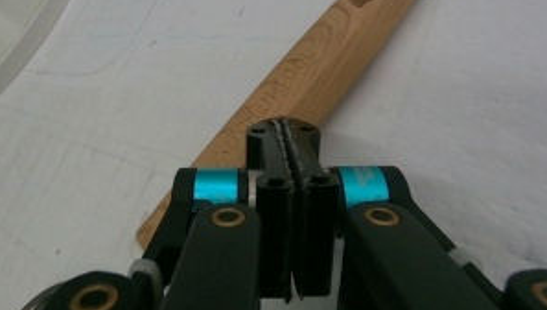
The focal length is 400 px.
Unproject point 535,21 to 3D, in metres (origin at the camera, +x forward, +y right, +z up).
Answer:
(0.106, 0.066, 0.034)

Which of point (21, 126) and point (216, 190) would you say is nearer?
point (216, 190)

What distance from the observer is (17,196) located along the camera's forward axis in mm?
178

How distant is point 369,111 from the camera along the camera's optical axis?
0.116 meters

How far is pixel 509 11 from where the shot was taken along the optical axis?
0.110 metres

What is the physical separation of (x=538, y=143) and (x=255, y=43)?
9.4cm

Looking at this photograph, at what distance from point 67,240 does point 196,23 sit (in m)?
0.104

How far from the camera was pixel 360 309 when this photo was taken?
0.071 meters

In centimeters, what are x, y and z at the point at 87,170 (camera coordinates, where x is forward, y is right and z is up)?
(16.2, -7.8, -0.7)

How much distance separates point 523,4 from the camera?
109 mm

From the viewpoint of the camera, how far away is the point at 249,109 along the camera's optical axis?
0.344 ft

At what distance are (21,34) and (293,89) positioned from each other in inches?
8.29

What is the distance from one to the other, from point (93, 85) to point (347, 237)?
0.161 metres

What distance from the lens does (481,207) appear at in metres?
0.094

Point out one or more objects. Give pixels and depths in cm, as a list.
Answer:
- handle (325, 74): 10.3 cm

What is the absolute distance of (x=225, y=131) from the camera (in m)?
0.107

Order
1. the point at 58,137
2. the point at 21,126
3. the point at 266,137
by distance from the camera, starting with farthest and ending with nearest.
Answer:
the point at 21,126 → the point at 58,137 → the point at 266,137

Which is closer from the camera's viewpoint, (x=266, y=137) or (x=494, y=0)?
(x=266, y=137)
